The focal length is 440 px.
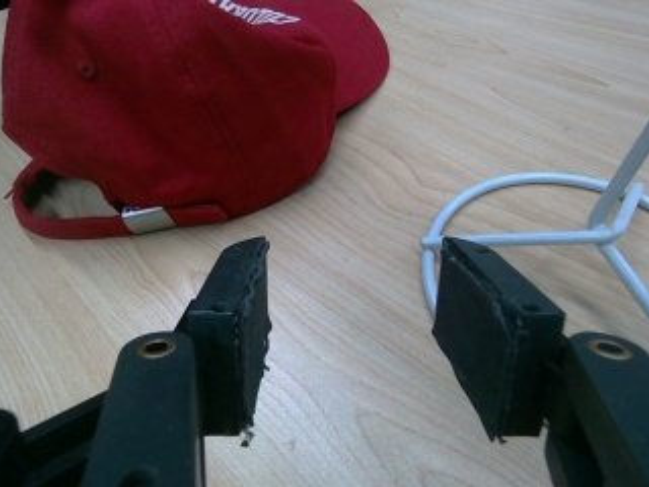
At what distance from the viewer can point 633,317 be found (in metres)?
0.18

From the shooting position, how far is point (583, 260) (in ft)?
0.65

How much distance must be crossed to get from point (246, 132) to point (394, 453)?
0.473ft

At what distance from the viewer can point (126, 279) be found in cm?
20.1

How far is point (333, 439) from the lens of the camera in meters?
0.15

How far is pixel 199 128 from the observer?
0.625ft

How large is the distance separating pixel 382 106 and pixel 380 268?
5.15 inches

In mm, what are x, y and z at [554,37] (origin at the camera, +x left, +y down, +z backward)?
(-175, -156, -336)

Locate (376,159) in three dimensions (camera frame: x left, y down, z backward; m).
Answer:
(-0.029, -0.048, -0.250)

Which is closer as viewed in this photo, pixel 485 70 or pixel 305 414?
pixel 305 414

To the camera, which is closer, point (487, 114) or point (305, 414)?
point (305, 414)

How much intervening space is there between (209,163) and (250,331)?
138 mm

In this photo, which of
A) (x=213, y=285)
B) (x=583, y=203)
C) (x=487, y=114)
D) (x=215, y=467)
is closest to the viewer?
(x=213, y=285)

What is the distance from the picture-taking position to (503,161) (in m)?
0.24

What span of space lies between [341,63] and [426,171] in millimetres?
110

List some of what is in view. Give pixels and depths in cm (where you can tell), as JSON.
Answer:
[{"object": "ring", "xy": [599, 226]}, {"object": "cap", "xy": [181, 92], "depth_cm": 17.9}]

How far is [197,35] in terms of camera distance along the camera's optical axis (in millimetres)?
172

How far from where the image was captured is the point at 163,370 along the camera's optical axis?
6.4 cm
